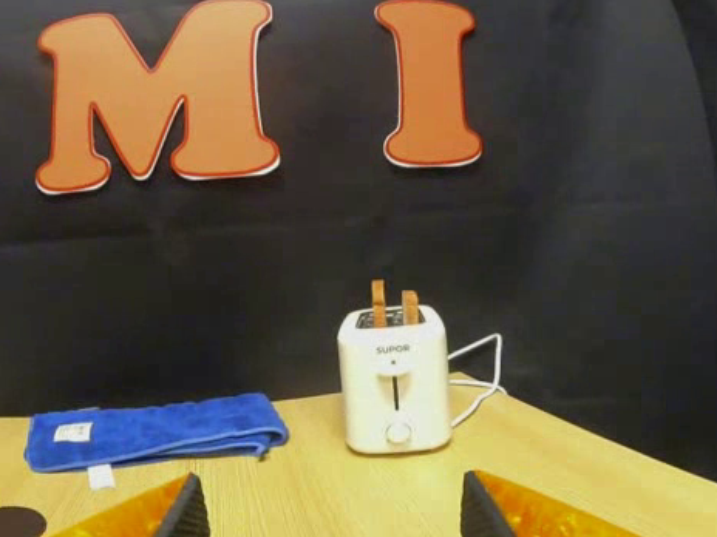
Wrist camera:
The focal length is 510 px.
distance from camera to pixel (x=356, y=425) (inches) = 22.0
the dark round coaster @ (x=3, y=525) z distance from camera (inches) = 12.6
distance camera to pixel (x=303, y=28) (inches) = 28.7
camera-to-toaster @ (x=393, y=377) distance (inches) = 21.6
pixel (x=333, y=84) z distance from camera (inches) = 29.7
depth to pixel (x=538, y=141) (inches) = 33.7
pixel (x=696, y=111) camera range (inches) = 29.2
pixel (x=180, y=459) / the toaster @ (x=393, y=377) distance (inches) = 11.4
